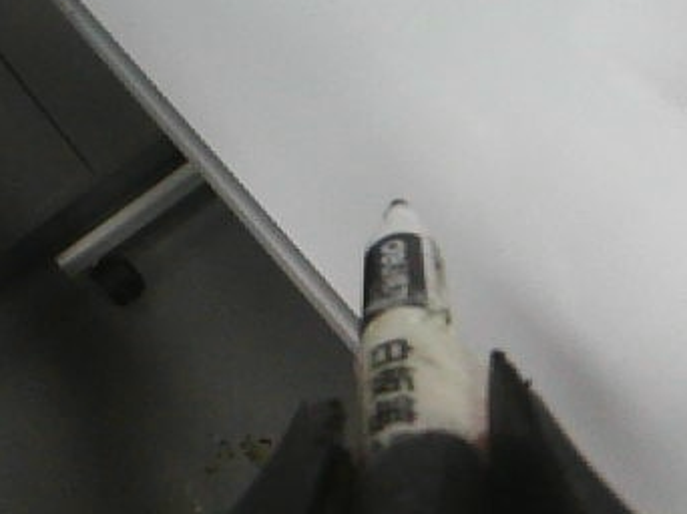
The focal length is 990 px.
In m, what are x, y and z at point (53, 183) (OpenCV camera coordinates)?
(-0.338, -0.087, 1.181)

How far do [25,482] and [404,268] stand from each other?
1.13 meters

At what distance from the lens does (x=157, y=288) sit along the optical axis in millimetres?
1285

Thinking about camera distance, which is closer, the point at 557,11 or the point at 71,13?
the point at 557,11

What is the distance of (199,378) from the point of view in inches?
48.05

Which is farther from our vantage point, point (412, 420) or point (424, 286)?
point (424, 286)

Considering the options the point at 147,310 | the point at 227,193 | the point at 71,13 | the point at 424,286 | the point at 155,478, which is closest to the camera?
the point at 424,286

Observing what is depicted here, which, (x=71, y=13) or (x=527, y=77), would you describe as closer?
(x=527, y=77)

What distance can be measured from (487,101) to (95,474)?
0.95 meters

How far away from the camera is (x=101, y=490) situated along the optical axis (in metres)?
1.18

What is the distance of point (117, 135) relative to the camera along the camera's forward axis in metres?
1.18

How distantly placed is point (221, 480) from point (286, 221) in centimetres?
74.0

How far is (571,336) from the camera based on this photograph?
1.140 feet

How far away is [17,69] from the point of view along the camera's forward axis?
3.340 feet

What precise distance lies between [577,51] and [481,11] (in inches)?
1.70

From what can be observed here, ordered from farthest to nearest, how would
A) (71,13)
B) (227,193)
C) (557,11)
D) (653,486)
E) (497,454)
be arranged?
(71,13)
(227,193)
(653,486)
(557,11)
(497,454)

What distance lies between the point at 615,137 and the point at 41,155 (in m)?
0.93

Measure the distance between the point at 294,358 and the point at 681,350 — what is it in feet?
3.01

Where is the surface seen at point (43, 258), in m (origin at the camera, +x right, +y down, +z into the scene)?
(-0.372, 0.000, 1.264)

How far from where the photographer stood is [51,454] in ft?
3.96

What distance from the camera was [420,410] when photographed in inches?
4.21

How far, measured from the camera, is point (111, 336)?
126.5 centimetres

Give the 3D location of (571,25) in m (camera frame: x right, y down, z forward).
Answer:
(0.072, -0.074, 0.307)
